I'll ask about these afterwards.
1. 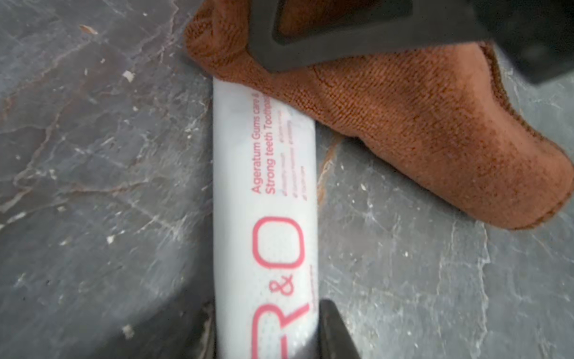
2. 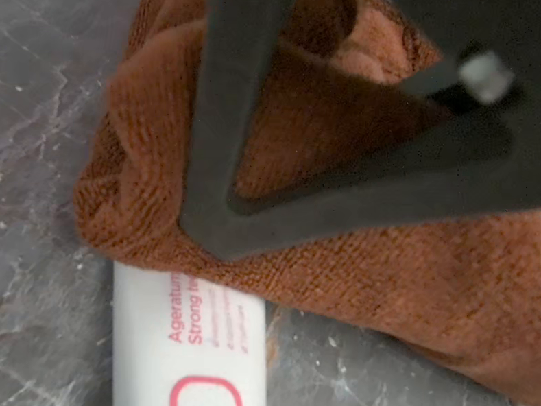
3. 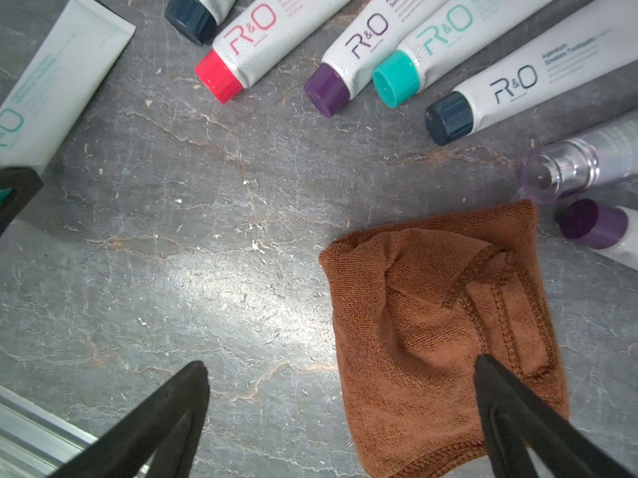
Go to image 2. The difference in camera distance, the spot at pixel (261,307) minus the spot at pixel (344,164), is 2.6 cm.
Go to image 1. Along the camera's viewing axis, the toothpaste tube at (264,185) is 10.1 cm out.
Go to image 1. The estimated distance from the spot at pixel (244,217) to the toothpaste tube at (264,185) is 1.1 cm.
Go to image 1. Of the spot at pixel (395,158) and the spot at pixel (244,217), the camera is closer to the spot at pixel (244,217).
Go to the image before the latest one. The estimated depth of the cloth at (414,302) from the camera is 11.1 cm.
